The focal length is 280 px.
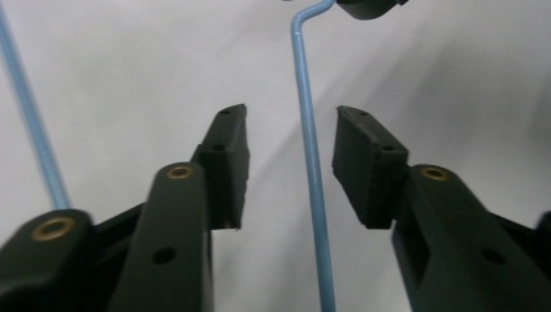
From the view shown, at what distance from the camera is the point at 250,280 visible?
0.497 ft

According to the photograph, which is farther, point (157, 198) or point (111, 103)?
point (111, 103)

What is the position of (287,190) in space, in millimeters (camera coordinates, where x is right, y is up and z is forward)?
(7, -21, 173)

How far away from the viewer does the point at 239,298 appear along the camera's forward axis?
0.147 metres

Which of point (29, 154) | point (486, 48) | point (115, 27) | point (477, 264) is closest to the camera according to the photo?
point (477, 264)

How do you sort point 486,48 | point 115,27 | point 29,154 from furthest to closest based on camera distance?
1. point 486,48
2. point 115,27
3. point 29,154

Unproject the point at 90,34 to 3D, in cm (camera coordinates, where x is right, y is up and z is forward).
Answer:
(-12.3, 8.1, 18.5)

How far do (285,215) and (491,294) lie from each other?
12.9cm

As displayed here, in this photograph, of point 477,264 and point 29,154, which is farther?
point 29,154

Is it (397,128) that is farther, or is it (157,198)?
(397,128)

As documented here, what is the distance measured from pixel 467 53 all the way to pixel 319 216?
0.206 meters

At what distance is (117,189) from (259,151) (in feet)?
0.273

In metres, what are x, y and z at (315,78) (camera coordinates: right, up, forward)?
(0.029, 0.057, 0.207)

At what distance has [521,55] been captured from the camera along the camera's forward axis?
26.0 cm

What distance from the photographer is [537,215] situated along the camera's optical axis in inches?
7.91

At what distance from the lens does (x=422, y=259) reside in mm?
64

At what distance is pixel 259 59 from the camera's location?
20.4cm

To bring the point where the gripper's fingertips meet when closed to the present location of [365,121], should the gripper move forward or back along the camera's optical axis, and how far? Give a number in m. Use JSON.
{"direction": "back", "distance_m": 0.020}

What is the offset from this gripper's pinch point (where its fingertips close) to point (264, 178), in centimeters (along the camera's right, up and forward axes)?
(-1.2, -1.8, 6.5)

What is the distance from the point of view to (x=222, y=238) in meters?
0.156

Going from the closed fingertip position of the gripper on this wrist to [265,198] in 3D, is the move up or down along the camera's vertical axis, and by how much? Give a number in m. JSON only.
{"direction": "down", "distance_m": 0.030}

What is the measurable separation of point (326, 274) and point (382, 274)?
0.035 m

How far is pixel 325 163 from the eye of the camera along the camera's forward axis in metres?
0.184

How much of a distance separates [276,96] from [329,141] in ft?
0.156

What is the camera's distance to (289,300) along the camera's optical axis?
15.1 centimetres

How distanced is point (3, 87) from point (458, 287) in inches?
9.01

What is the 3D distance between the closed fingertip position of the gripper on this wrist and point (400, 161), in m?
0.045
